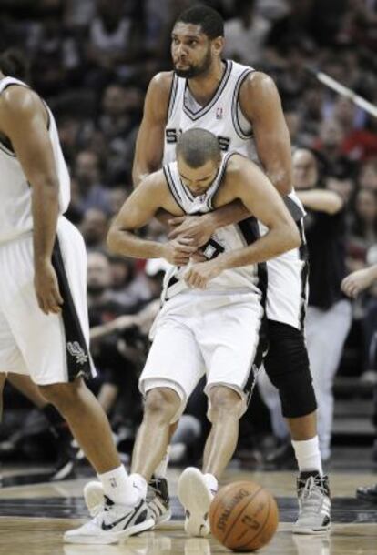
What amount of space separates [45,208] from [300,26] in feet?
66.0

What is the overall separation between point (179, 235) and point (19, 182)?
115 centimetres

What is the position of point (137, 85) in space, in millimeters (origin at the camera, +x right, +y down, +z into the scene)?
(-557, -2075, 28937)

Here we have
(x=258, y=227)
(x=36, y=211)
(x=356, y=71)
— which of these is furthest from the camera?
(x=356, y=71)

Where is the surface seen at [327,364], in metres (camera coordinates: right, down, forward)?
(0.98, 0.61, 18.86)

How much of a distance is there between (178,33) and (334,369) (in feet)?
25.8

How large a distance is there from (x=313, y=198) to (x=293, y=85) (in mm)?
10951

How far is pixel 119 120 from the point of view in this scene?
93.1ft

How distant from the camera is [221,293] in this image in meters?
11.6

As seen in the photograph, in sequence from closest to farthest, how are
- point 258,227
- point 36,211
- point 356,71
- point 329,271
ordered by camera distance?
point 36,211 < point 258,227 < point 329,271 < point 356,71

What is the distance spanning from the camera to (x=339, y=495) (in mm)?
14867

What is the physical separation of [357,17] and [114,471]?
1913 cm

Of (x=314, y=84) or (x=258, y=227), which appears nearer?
(x=258, y=227)

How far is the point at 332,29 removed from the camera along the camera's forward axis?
30016 millimetres

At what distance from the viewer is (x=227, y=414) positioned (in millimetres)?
11109

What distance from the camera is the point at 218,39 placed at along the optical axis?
465 inches

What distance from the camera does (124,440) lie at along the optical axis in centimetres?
1975

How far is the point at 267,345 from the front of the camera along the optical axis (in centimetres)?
1173

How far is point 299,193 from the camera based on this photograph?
55.2 ft

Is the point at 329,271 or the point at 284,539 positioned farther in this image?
the point at 329,271

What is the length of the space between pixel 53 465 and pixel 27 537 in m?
8.97

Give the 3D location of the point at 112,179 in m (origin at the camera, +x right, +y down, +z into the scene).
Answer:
(-0.76, -0.98, 26.64)

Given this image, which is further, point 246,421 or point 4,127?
point 246,421
